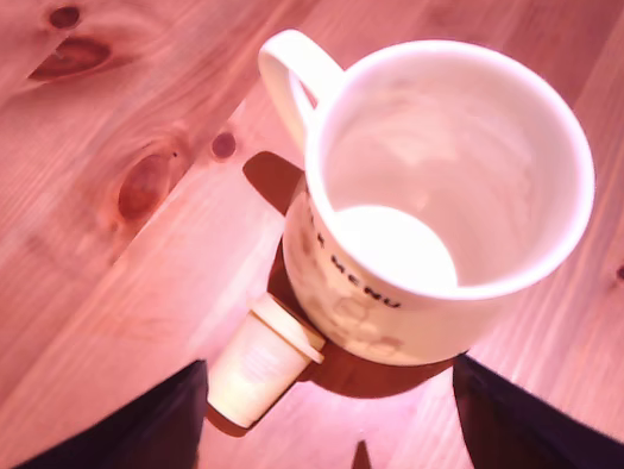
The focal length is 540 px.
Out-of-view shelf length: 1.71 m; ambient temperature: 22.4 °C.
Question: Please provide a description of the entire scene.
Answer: A pale mug with dark lettering on its side stands on a wooden surface with visible grain and knots, and the image has a strong pinkish tint. A small object shaped like a lidded takeaway coffee cup lies beside the mug. Two dark gripper fingers extend into view from the bottom corners.

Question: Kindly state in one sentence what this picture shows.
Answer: The picture shows a light-coloured mug and a miniature takeaway-style cup on a wooden surface, with dark gripper fingers at the lower edge.

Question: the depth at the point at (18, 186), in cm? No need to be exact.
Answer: Approximately 25 cm.

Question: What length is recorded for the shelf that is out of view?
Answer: 1.71 m

